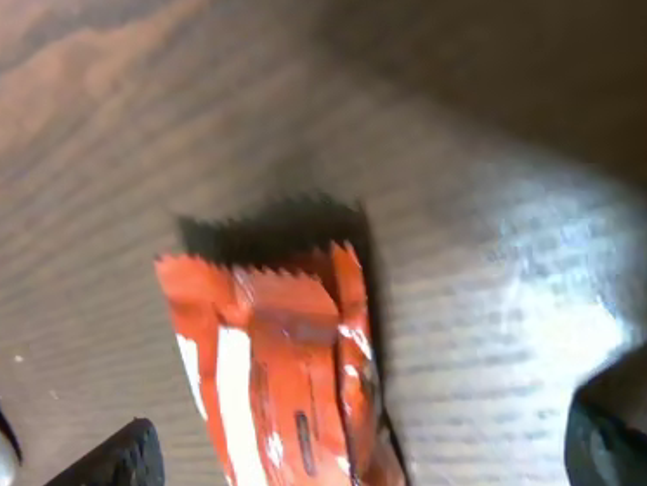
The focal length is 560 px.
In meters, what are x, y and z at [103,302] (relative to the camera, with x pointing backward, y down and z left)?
(-0.149, 0.015, 0.056)

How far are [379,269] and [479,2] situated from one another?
4.5 cm

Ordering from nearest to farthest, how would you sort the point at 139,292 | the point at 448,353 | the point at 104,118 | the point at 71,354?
the point at 448,353
the point at 104,118
the point at 139,292
the point at 71,354

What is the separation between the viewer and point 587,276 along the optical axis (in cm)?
7.6

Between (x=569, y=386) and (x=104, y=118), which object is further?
(x=104, y=118)

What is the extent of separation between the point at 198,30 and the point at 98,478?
6.8 centimetres

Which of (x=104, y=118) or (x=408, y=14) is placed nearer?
(x=408, y=14)

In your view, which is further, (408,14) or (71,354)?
(71,354)

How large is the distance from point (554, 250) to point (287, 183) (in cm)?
4.5

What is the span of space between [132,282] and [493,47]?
0.330ft

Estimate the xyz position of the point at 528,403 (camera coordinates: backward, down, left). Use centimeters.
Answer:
(-9.1, 2.7, -3.4)

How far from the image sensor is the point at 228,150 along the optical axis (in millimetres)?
102

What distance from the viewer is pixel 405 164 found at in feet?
0.274

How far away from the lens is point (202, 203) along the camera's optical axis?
0.366ft

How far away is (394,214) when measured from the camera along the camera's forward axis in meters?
0.089

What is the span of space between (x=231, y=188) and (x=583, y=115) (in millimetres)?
62

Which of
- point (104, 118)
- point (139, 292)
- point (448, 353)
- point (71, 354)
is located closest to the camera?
point (448, 353)

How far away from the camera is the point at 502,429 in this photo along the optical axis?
0.096m

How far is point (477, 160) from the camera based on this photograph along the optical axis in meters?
0.077

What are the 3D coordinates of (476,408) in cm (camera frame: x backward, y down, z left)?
(-9.7, 2.9, -2.7)

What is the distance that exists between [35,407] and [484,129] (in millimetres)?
197

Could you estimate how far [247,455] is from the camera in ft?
0.368

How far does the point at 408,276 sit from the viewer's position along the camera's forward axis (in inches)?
3.64
